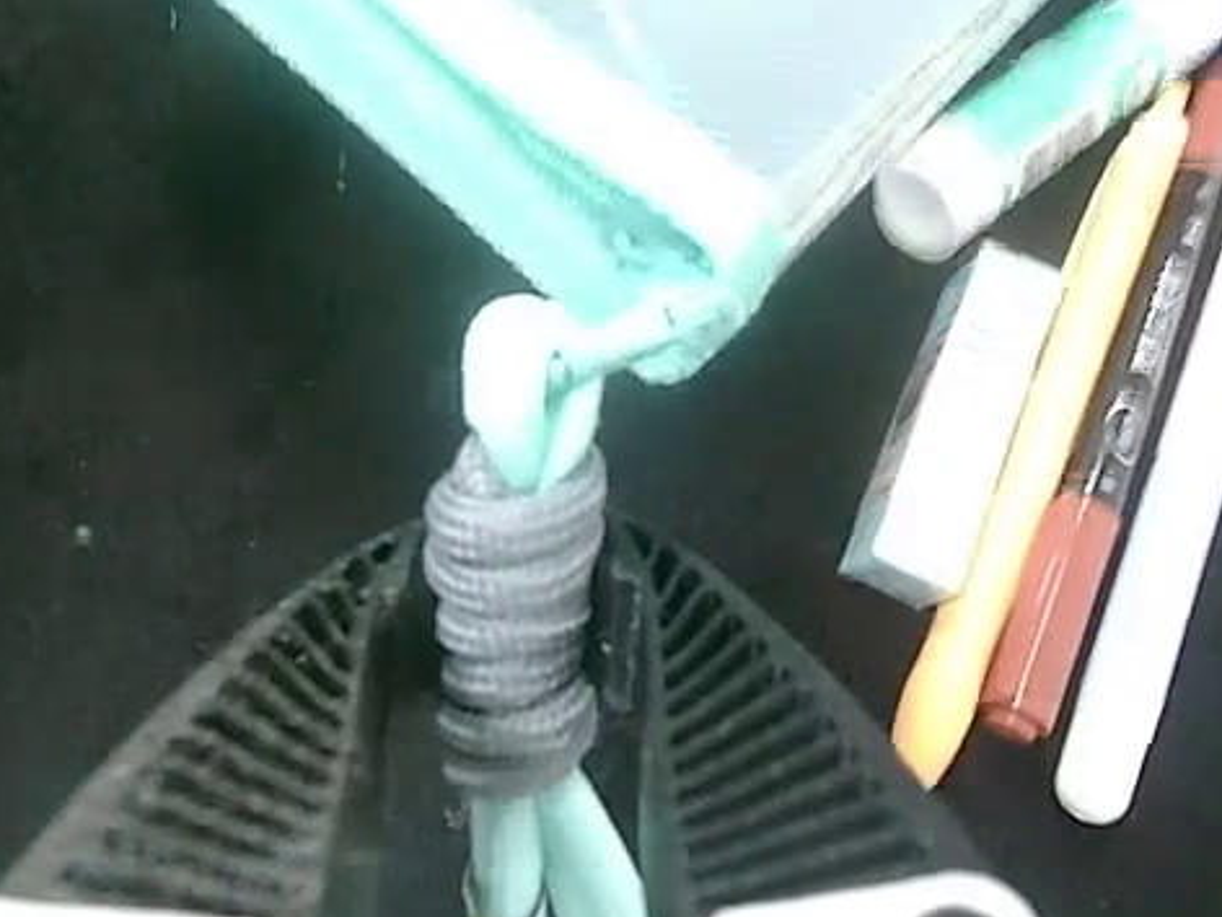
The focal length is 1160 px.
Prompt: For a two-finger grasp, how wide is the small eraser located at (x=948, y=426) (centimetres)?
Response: About 1.9 cm across.

